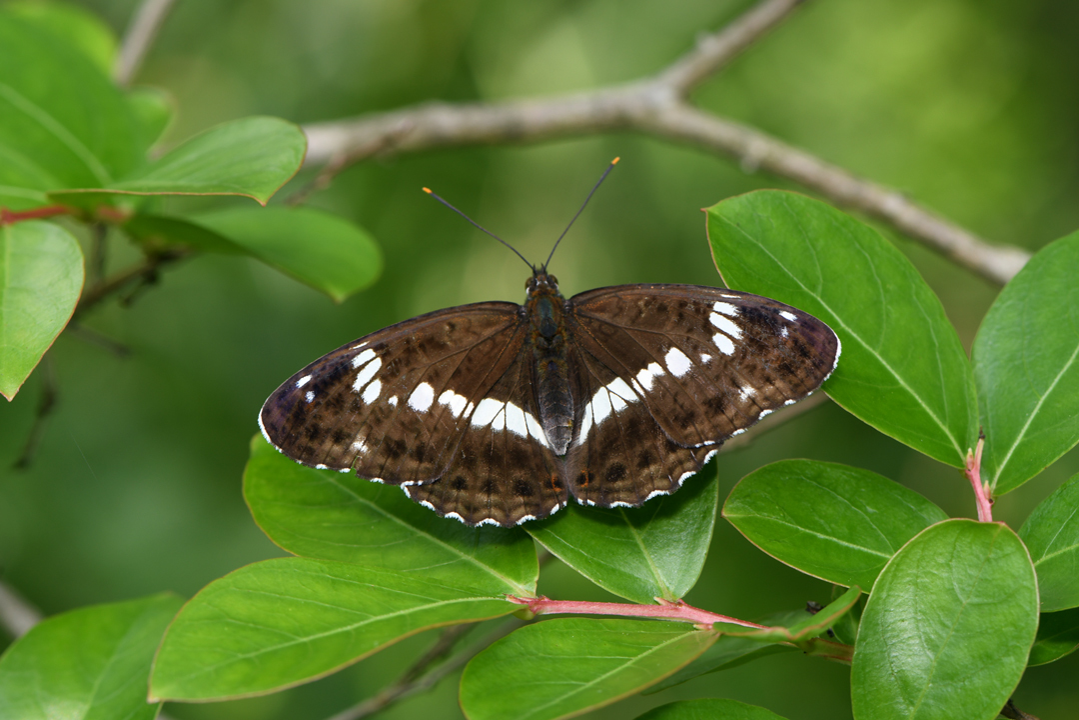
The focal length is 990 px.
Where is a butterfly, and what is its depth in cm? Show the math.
Pixel: (552, 397)
Endpoints: (264, 432), (837, 354)
Apparent size = sqrt((837 - 264)^2 + (432 - 354)^2) = 578 px
Real size ≈ 6.7 cm
Depth = focal length * real size / apparent size = 990 * 6.7 / 578 = 11.5 cm
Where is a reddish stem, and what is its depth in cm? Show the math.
Pixel: (631, 610)
Endpoints: (509, 599), (767, 627)
Apparent size = sqrt((767 - 509)^2 + (627 - 599)^2) = 260 px
Real size ≈ 2.3 cm
Depth = focal length * real size / apparent size = 990 * 2.3 / 260 = 8.8 cm
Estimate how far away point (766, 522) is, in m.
0.089
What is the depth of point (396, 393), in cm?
11.6
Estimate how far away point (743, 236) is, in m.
0.096
